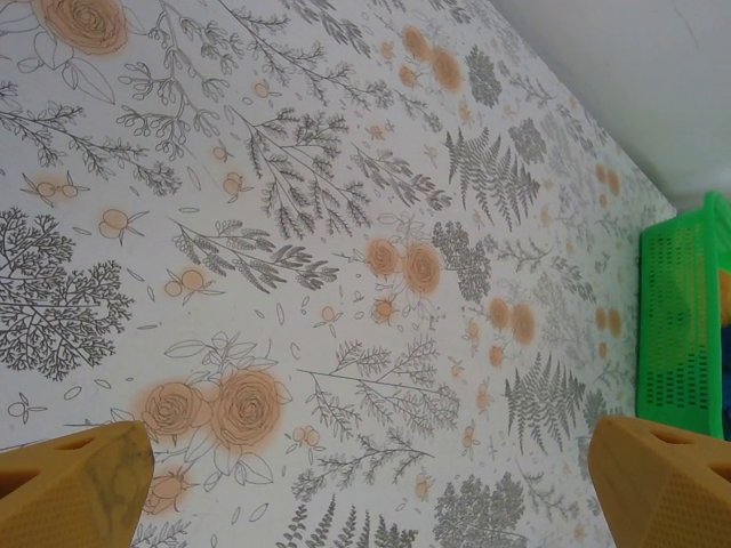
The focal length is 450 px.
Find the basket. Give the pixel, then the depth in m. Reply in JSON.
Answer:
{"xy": [680, 321], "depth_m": 0.557}

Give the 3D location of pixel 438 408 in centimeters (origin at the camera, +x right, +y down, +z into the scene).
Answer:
(6.0, 10.4, 34.9)

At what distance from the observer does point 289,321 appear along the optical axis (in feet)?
0.90

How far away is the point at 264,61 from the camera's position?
0.946ft

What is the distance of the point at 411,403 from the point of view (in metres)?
0.33

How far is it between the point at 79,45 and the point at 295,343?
193 mm

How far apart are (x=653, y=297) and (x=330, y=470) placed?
0.53m

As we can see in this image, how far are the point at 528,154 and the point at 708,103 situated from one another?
341 mm

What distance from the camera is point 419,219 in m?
0.36

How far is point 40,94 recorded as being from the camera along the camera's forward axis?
0.682 feet

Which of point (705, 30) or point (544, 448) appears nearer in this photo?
point (544, 448)

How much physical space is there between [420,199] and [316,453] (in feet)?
0.69

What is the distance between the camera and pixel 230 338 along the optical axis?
0.25 meters

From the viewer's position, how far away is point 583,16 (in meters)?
0.52

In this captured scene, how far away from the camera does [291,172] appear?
0.954 feet

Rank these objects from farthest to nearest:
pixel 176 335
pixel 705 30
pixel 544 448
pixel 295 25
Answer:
1. pixel 705 30
2. pixel 544 448
3. pixel 295 25
4. pixel 176 335

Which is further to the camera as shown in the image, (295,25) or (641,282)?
(641,282)

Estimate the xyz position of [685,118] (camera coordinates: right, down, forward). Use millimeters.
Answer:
(472, -226, 646)
